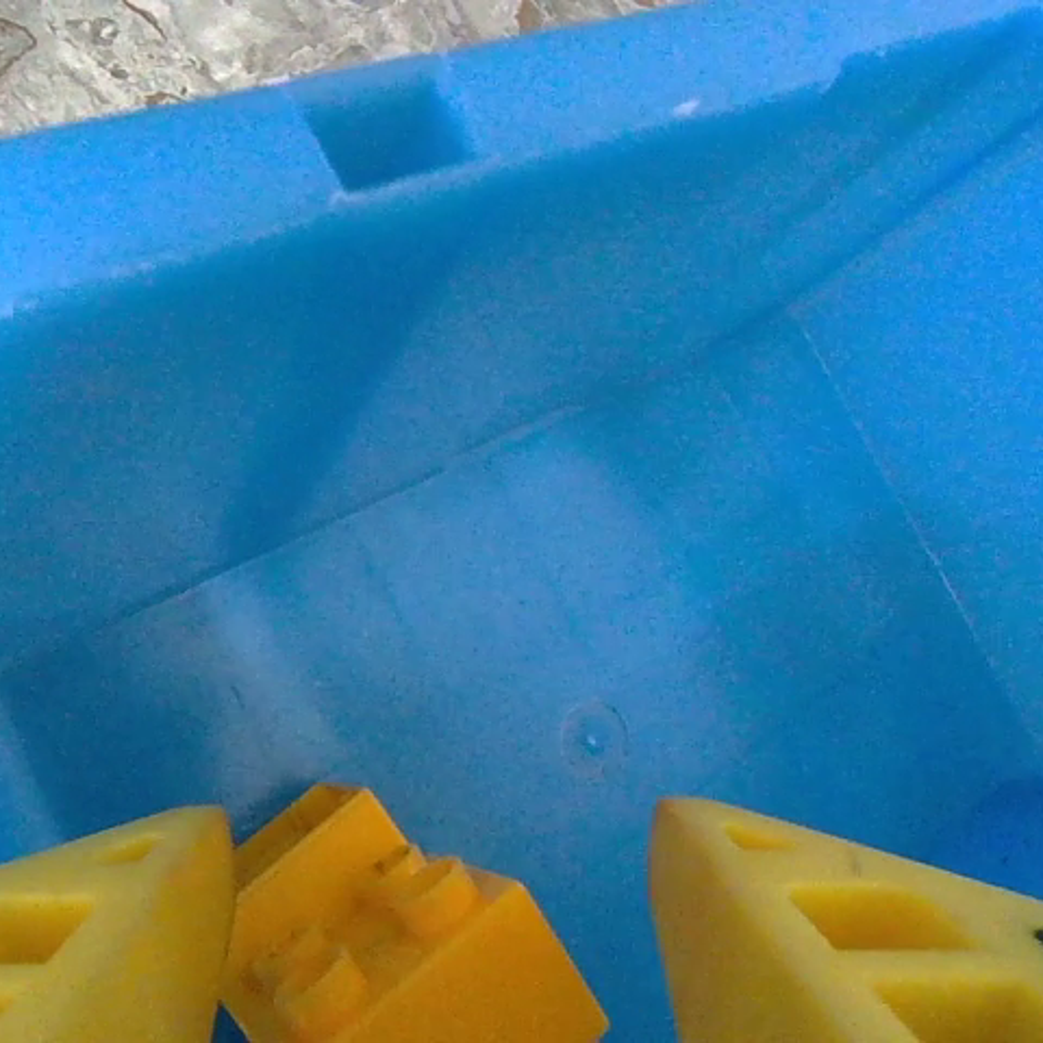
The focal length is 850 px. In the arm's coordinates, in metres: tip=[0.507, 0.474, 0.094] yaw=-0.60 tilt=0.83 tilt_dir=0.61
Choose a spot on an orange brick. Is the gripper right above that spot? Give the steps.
Orange brick: pixel (390, 957)
Spot straight below the gripper: (371, 836)
Error right in the picture ≈ -0.002 m
Error up in the picture ≈ -0.013 m
Picture right, in the arm's axes = (cos(yaw), sin(yaw)) = (cos(-0.60), sin(-0.60)) = (0.825, -0.565)
Picture up, in the arm's axes = (-sin(yaw), cos(yaw)) = (0.565, 0.825)
Move = error right · picture right + error up · picture up = -0.002 · (0.825, -0.565) + (-0.013) · (0.565, 0.825) = (-0.009, -0.010) m
New position = tip + move = (0.507, 0.474) + (-0.009, -0.010) = (0.498, 0.464) m
Length of the move = √((-0.009)² + (-0.010)²) = 0.013 m
Lined up (within 0.02 m)? 0.013 < 0.02, so yes
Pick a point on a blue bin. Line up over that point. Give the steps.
Blue bin: pixel (172, 285)
Spot straight below the gripper: (371, 836)
Error right in the picture ≈ -0.034 m
Error up in the picture ≈ 0.036 m
Picture right, in the arm's axes = (cos(yaw), sin(yaw)) = (cos(-0.60), sin(-0.60)) = (0.825, -0.565)
Picture up, in the arm's axes = (-sin(yaw), cos(yaw)) = (0.565, 0.825)
Move = error right · picture right + error up · picture up = -0.034 · (0.825, -0.565) + 0.036 · (0.565, 0.825) = (-0.008, 0.049) m
New position = tip + move = (0.507, 0.474) + (-0.008, 0.049) = (0.499, 0.523) m
Length of the move = √((-0.008)² + 0.049²) = 0.050 m
Already lined up (within 0.02 m)? 0.050 ≥ 0.02, so no
